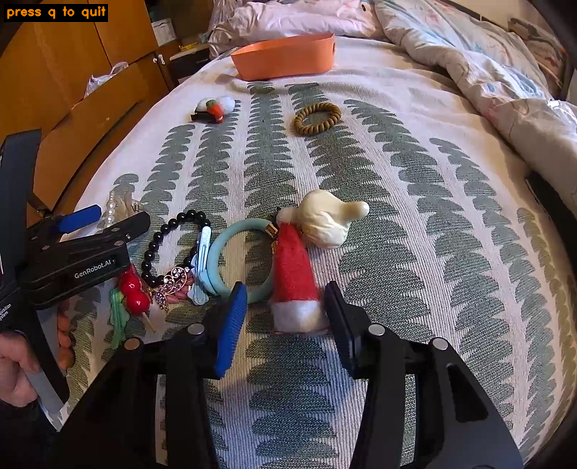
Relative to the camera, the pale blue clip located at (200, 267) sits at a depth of 149 millimeters.
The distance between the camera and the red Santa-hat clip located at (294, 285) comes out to 107 millimeters.
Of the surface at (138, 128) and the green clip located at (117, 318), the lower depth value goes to the green clip located at (117, 318).
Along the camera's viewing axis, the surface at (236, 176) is 201 millimeters out.
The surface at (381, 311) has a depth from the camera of 110 millimeters.
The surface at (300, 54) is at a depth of 291 millimeters.
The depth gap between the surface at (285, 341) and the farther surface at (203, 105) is 143 millimeters.
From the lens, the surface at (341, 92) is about 258 millimeters away.
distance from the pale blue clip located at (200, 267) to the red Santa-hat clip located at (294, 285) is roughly 76 millimeters
